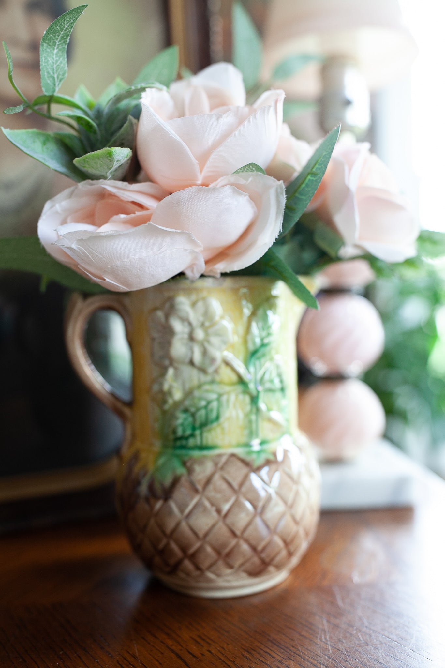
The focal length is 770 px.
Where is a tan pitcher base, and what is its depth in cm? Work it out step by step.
Position in the image: (225, 521)
Opposite edges: (130, 541), (318, 501)
Size in the image = sqrt((318 - 130)^2 + (541 - 501)^2) = 192 px
True size: about 10.2 cm
Depth = focal length * true size / size in the image = 770 * 10.2 / 192 = 40.9 cm
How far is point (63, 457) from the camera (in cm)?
54.9
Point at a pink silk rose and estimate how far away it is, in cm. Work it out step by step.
Position in the image: (161, 229)
Opposite edges: (39, 237), (281, 219)
Size in the image = sqrt((281 - 39)^2 + (237 - 219)^2) = 243 px
True size: about 11.3 cm
Depth = focal length * true size / size in the image = 770 * 11.3 / 243 = 35.8 cm
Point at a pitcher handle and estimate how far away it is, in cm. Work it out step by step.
Position in the image: (79, 349)
Opposite edges: (77, 293), (126, 422)
Size in the image = sqrt((126 - 77)^2 + (422 - 293)^2) = 138 px
True size: about 8.2 cm
Depth = focal length * true size / size in the image = 770 * 8.2 / 138 = 45.8 cm
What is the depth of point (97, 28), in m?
0.569
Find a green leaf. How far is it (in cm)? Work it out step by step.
Position in the image: (308, 182)
Opposite edges: (280, 236), (337, 126)
Size in the image = sqrt((337 - 280)^2 + (236 - 126)^2) = 124 px
True size: about 6.2 cm
Depth = focal length * true size / size in the image = 770 * 6.2 / 124 = 38.5 cm
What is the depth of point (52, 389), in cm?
54.6
